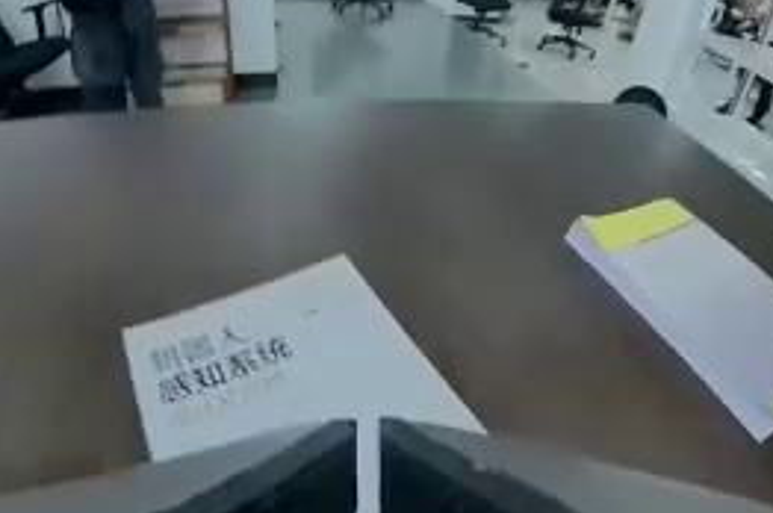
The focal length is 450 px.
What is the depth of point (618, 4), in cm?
487.8
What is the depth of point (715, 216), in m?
0.486
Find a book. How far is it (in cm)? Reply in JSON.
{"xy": [284, 343], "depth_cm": 32.0}
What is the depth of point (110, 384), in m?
0.279
